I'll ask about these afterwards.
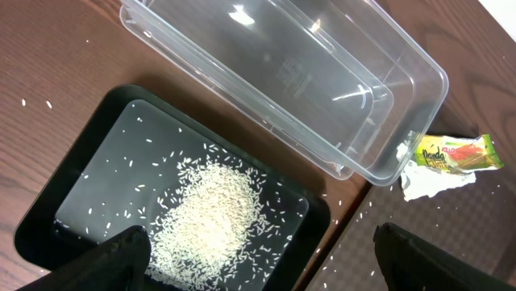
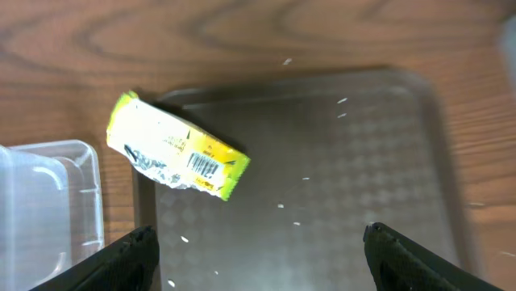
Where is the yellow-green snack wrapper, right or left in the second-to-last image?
right
